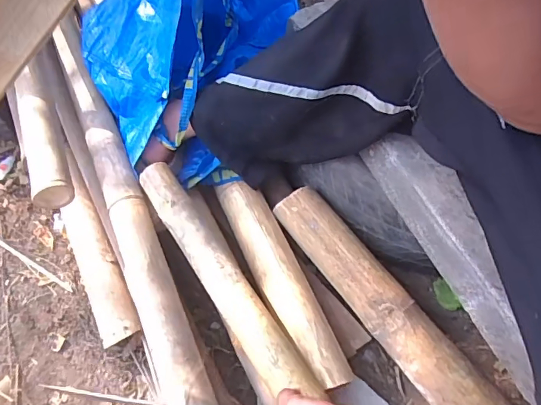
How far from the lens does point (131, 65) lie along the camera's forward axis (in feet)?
2.516

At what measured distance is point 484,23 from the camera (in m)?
0.279

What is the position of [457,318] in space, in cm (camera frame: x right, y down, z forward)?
(29.5, 18.3, 76.1)

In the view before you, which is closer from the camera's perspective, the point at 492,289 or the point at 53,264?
the point at 492,289

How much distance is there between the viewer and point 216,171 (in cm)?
76.9

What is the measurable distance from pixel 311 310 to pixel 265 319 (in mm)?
75

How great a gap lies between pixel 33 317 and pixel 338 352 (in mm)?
509

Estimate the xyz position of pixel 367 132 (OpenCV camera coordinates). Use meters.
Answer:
(0.125, -0.092, 0.593)

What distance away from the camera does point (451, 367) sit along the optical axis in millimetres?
639

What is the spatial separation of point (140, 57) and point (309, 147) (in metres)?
0.344

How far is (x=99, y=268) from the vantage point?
73.4 cm

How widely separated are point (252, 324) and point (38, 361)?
0.373 metres

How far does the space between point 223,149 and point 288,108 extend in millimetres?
138

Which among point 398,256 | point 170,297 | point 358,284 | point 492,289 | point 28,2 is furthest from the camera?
point 398,256

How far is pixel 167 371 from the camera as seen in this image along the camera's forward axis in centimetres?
56.3

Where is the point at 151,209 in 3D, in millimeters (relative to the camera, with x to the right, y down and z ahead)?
(-191, 11, 709)

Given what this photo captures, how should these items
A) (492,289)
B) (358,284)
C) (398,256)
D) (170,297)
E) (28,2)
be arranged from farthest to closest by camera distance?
(398,256)
(358,284)
(170,297)
(492,289)
(28,2)

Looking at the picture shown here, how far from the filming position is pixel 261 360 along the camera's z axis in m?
0.601

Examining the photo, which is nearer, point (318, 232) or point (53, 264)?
point (318, 232)

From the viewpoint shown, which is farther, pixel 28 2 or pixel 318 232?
pixel 318 232

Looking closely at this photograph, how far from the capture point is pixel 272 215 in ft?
2.415

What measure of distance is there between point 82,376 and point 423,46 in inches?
26.69

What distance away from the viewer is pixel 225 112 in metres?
0.659
